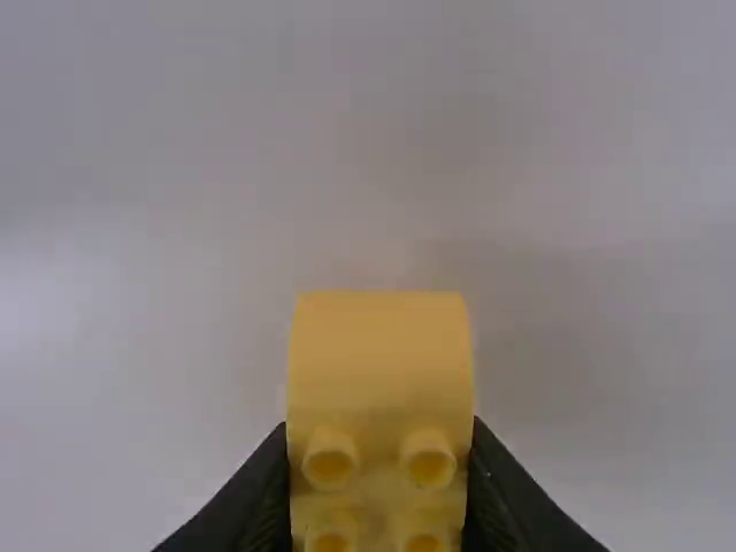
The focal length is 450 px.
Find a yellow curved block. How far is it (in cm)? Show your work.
Pixel: (380, 416)
Edge pixels: (288, 422), (472, 422)
Span in pixels = 472 - 288 = 184 px
Actual span ≈ 3.1 cm
Distance from the camera = focal length · actual span / span in pixels = 450 · 3.1 / 184 = 7.6 cm
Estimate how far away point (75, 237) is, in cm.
11.8
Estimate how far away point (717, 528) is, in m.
0.126
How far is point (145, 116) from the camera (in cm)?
10.9
